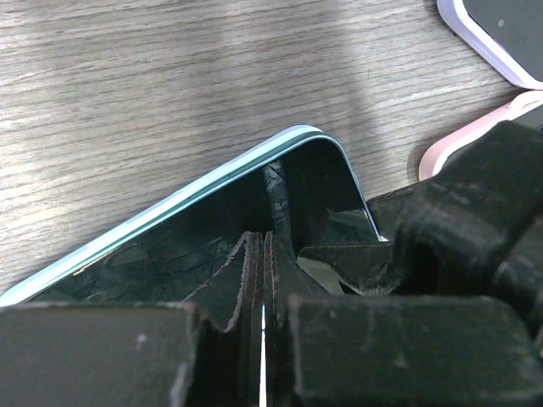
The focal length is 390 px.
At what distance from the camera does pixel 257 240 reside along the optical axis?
0.134 metres

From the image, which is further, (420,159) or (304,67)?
(420,159)

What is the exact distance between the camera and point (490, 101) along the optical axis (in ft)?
0.574

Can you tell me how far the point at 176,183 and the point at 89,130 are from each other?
3.7 centimetres

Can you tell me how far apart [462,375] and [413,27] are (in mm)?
155

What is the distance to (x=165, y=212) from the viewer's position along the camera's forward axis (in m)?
0.150

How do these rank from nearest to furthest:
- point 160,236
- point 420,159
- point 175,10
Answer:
point 175,10 < point 160,236 < point 420,159

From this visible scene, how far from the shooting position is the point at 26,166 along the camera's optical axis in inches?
5.37

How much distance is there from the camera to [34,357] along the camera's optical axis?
3.1cm

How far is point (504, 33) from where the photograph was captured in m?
0.151

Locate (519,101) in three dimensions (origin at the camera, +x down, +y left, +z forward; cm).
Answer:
(-4.5, -11.0, 16.9)

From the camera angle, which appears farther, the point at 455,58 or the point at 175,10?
the point at 455,58

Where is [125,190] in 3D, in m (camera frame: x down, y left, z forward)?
(-0.005, 0.056, 0.148)

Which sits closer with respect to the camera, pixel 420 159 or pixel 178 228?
pixel 178 228

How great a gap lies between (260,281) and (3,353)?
0.067 metres

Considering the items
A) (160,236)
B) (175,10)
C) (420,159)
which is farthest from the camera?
(420,159)

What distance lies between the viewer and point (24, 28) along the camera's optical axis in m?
0.122

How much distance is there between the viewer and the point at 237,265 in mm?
106

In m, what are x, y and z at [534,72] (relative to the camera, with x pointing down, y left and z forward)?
(-0.056, -0.111, 0.161)

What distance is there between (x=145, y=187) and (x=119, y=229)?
0.019 metres

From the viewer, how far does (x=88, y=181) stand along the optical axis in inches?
5.65

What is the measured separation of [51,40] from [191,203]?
0.237 feet
